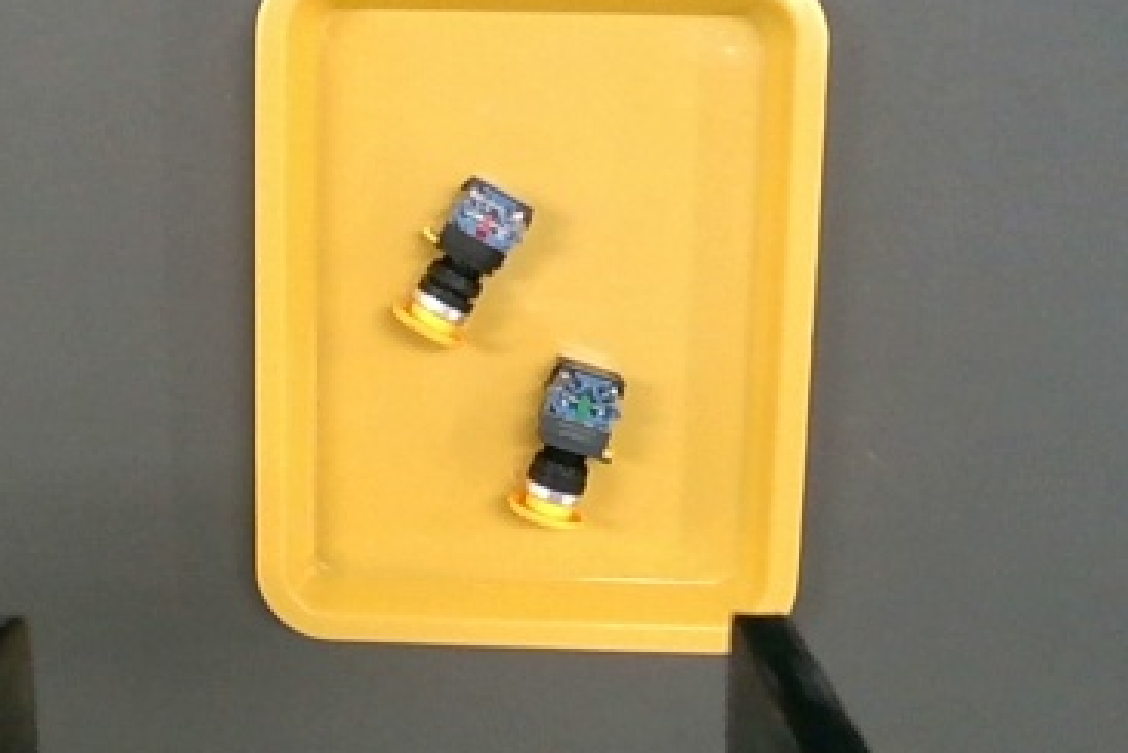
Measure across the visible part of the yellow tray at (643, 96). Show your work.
Real size ~ 26.6 cm
Opposite edges: (255, 294), (811, 309)
Size in pixels = sqrt((811 - 255)**2 + (309 - 294)**2) = 556 px
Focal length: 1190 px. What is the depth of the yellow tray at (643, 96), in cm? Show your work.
Depth = focal length * real size / size in pixels = 1190 * 26.6 / 556 = 56.9 cm
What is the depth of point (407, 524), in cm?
60.9
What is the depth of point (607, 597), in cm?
59.9
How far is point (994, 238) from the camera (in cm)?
57.9
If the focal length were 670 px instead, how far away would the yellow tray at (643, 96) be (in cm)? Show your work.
Depth = focal length * real size / size in pixels = 670 * 26.6 / 556 = 32.1 cm
